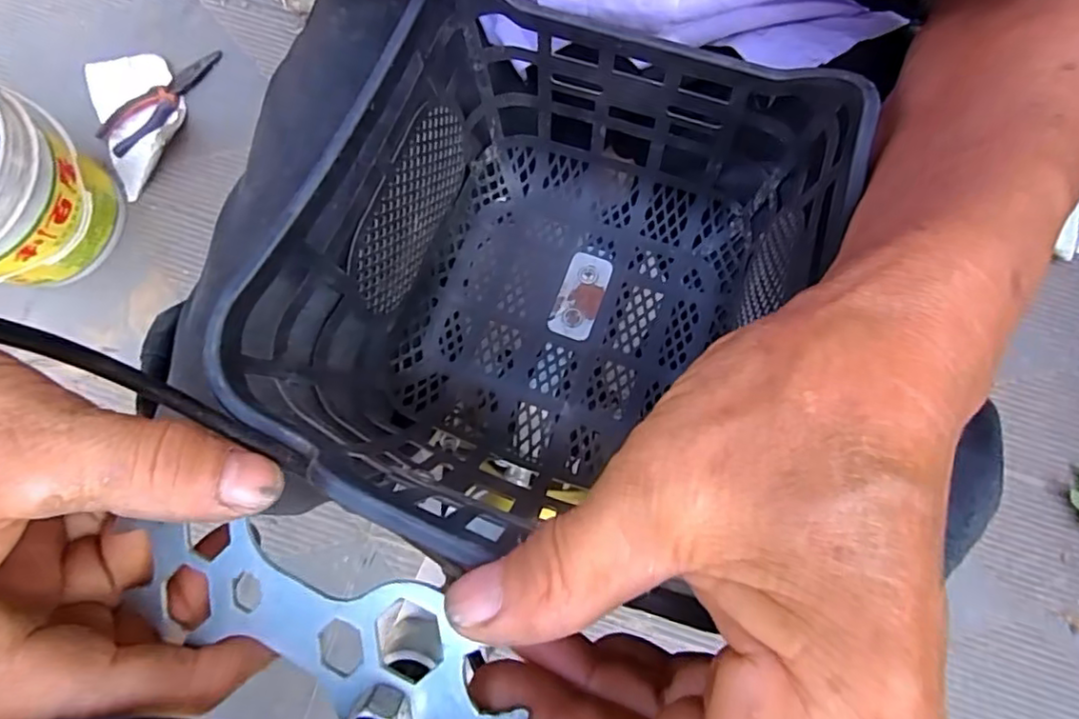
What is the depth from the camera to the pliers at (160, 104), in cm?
78.4
